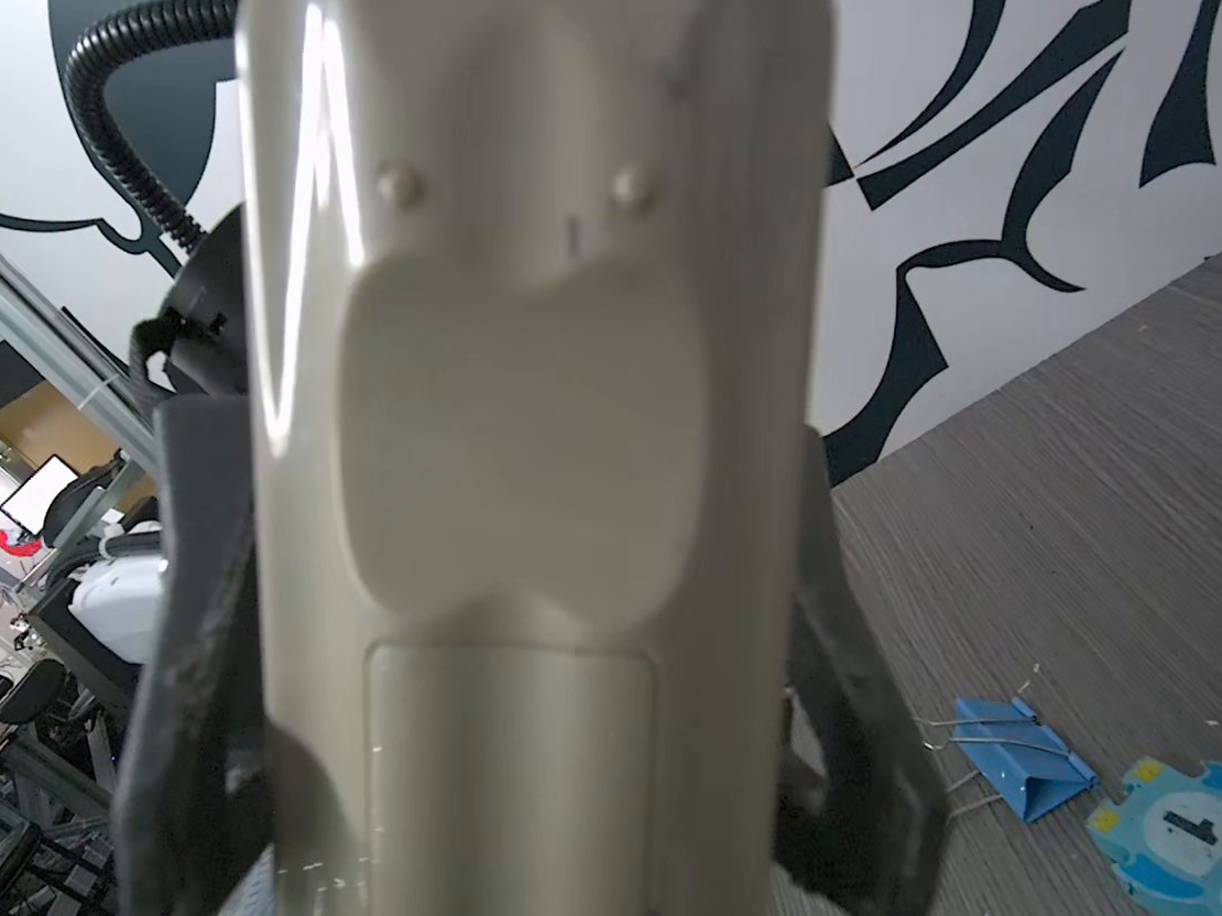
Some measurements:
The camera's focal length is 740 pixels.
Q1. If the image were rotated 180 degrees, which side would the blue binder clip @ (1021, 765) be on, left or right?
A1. left

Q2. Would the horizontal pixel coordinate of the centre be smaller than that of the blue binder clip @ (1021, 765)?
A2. yes

